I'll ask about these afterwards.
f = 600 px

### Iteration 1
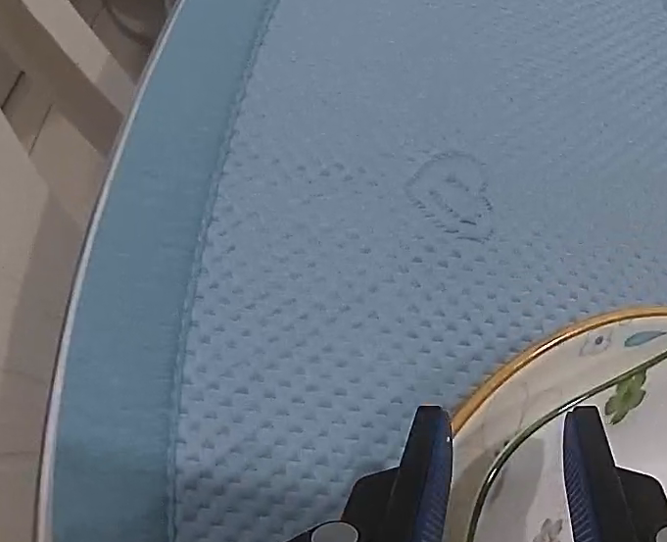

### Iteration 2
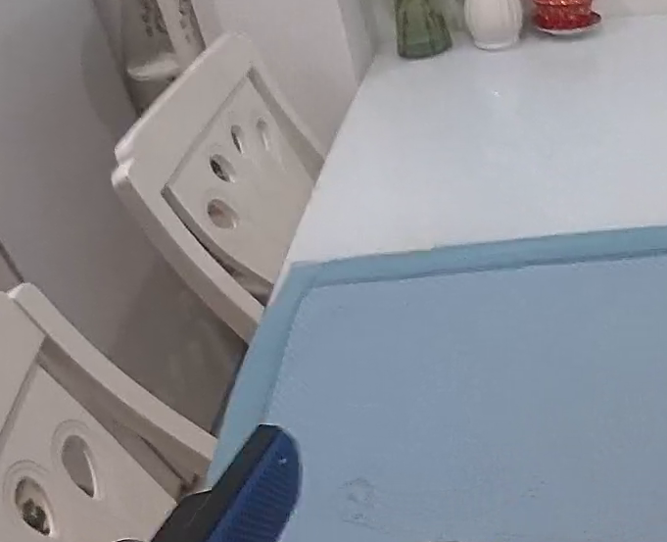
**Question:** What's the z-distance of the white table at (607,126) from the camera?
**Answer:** Relative to the camera, the white table at (607,126) sits at a depth of 0.625 m.

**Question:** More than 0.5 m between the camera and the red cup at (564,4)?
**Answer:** Yes

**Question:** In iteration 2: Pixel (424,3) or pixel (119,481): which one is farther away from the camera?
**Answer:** Comparing how far pixel (424,3) and pixel (119,481) are from the camera, the farther is pixel (424,3).

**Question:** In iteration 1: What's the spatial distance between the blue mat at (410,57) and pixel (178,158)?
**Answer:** distance from the blue mat at (410,57) to pixel (178,158) is roughly 0.096 m

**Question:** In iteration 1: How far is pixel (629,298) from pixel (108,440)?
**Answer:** The Euclidean distance from pixel (629,298) to pixel (108,440) measures 0.179 m.

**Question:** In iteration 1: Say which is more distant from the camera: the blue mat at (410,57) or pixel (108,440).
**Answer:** As for the blue mat at (410,57) and pixel (108,440), the farther away is the blue mat at (410,57).

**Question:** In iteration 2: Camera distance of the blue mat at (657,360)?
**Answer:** The distance between the camera and the blue mat at (657,360) comes out to 0.371 m.

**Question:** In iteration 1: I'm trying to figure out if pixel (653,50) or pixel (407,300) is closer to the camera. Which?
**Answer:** Comparing how far pixel (653,50) and pixel (407,300) are from the camera, the nearer is pixel (407,300).

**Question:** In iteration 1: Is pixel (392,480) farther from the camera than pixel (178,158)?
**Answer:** No

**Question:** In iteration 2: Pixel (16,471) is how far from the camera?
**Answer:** The estimated depth of pixel (16,471) from the camera is 0.385 m.

